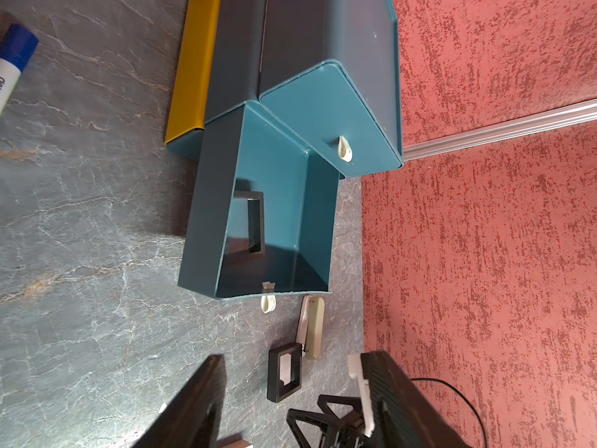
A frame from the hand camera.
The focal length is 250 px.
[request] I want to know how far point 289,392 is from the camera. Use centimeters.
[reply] 42.5 cm.
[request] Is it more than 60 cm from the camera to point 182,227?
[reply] No.
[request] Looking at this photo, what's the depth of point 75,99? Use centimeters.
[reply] 23.1 cm.
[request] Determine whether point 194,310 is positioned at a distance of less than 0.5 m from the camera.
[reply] Yes.
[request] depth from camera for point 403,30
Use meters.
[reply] 0.411 m.
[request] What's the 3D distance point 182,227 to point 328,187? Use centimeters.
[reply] 20.1 cm.
